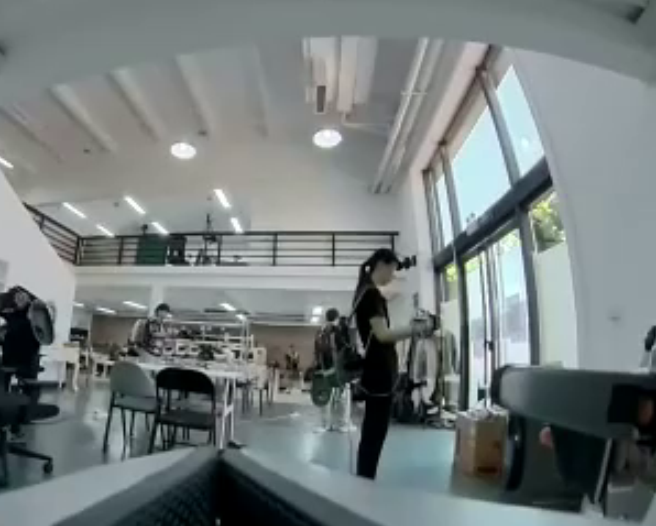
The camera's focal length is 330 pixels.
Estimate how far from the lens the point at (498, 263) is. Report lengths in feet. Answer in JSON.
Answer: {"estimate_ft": 13.8}
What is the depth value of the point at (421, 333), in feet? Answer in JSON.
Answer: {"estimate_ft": 6.5}
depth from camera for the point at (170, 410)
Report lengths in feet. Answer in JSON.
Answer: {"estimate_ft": 7.2}
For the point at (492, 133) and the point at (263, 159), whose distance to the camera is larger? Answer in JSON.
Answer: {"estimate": "point at (263, 159)"}
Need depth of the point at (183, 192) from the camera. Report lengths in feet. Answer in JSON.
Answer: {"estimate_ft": 22.1}
